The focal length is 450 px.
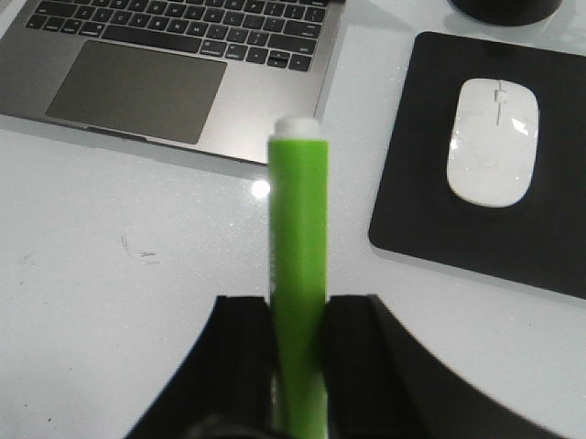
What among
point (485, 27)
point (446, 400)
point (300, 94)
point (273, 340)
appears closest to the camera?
point (446, 400)

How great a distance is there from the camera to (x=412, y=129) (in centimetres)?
35.8

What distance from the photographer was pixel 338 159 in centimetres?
35.5

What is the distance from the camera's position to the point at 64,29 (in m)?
0.420

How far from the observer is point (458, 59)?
15.13 inches

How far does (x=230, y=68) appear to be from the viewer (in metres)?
0.387

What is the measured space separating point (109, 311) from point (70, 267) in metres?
0.047

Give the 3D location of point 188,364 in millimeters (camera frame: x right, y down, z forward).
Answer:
(-20, 30, 88)

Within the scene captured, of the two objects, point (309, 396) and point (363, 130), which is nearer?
point (309, 396)

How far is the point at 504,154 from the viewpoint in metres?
0.319

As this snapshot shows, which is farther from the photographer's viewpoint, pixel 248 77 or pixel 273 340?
pixel 248 77

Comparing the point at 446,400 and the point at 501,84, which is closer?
the point at 446,400

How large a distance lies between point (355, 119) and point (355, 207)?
80 mm

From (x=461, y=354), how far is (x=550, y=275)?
0.270ft

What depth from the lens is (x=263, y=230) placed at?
0.334 m

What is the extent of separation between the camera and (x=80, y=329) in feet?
1.024

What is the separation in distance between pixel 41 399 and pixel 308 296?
270mm

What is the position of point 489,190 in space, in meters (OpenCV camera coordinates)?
(0.138, -0.013, 0.314)

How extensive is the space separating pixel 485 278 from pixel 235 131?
0.702 feet

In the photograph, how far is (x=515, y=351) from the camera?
28.7 centimetres

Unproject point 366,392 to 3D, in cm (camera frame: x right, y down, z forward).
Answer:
(1.4, 3.4, 8.3)

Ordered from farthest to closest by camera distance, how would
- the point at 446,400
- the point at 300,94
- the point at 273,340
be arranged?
the point at 300,94 > the point at 273,340 > the point at 446,400

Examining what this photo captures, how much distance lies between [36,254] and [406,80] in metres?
0.322
